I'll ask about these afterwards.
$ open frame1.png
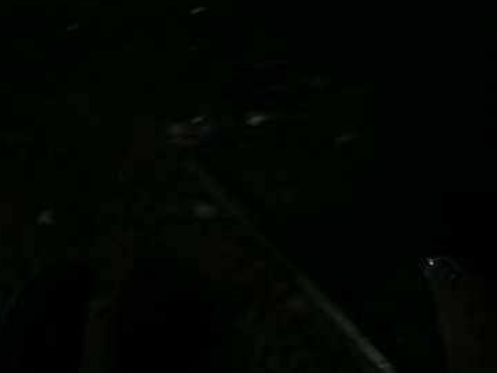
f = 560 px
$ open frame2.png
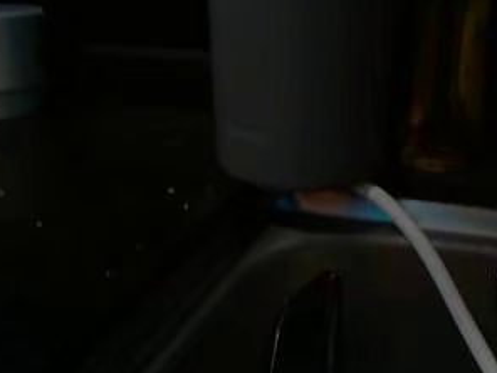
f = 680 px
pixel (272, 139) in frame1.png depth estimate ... 13.4 centimetres
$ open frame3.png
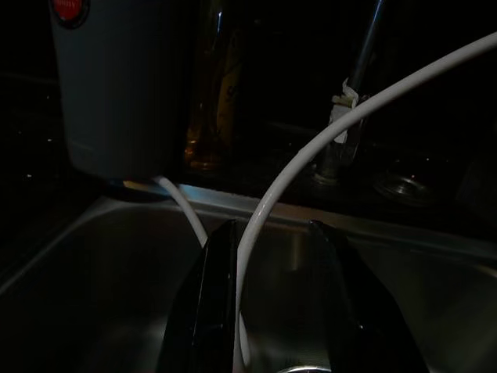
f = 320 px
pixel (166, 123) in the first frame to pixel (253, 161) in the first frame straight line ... 2.5 centimetres
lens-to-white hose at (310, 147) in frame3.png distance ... 25.6 centimetres
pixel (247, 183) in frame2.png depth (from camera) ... 44.4 centimetres
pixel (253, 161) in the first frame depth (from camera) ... 13.3 centimetres
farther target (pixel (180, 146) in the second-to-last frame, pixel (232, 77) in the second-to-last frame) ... pixel (180, 146) in the second-to-last frame
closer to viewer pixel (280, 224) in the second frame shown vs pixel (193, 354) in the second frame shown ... pixel (193, 354) in the second frame shown
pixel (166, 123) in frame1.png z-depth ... 14.0 centimetres
